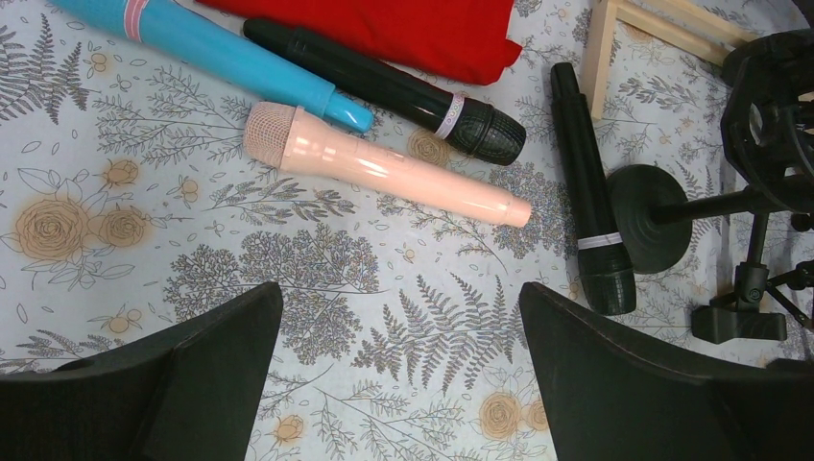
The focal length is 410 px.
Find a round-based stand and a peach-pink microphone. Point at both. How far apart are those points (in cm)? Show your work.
Round-based stand: at (642, 187), depth ≈ 39.6 cm
Peach-pink microphone: at (292, 141), depth ≈ 27.8 cm
Offset in the image plane ≈ 30.5 cm
Depth offset = 39.6 − 27.8 = 11.8 cm
Total distance = √(offset in the image plane² + depth offset²) = √(30.5² + 11.8²) = 32.7 cm
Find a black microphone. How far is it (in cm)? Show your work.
Pixel: (482, 132)
Edges: (243, 31), (522, 147)
Apparent size = √((522 − 243)² + (147 − 31)²) = 302 px
True size ≈ 23.3 cm
Distance = focal length × true size ÷ apparent size = 410 × 23.3 ÷ 302 = 31.6 cm
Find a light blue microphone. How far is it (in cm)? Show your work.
Pixel: (156, 23)
Edges: (208, 70), (225, 30)
Apparent size = √((225 − 208)² + (70 − 30)²) = 43 px
True size ≈ 3.1 cm
Distance = focal length × true size ÷ apparent size = 410 × 3.1 ÷ 43 = 29.6 cm
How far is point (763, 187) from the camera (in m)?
0.23
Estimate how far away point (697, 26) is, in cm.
41.9
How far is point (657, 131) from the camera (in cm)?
43.2
